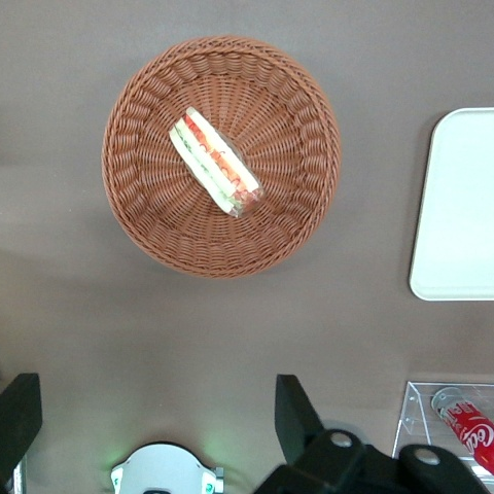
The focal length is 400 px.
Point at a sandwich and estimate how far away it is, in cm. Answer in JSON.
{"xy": [216, 162], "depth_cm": 45.2}
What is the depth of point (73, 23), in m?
0.50
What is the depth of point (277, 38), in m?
0.49
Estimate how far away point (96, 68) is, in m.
0.52
